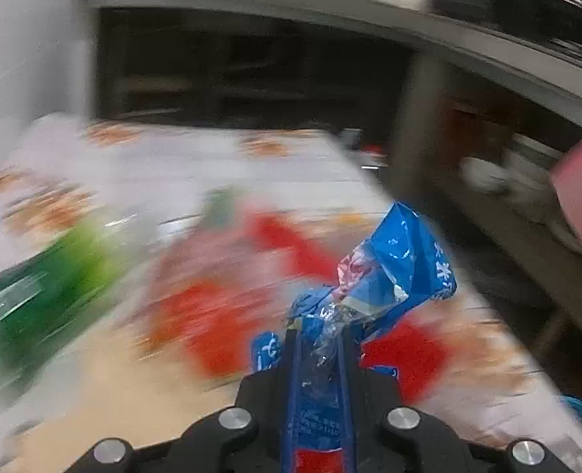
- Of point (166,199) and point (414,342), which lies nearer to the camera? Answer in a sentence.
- Between point (166,199) and point (414,342), the one closer to the camera is point (414,342).
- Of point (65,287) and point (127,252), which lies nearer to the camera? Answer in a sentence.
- Between point (65,287) and point (127,252), the one closer to the camera is point (65,287).
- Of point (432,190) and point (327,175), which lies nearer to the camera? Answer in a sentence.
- Between point (432,190) and point (327,175), the one closer to the camera is point (327,175).
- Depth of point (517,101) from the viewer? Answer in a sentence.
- The distance between the lens and point (517,101) is 1094 mm.
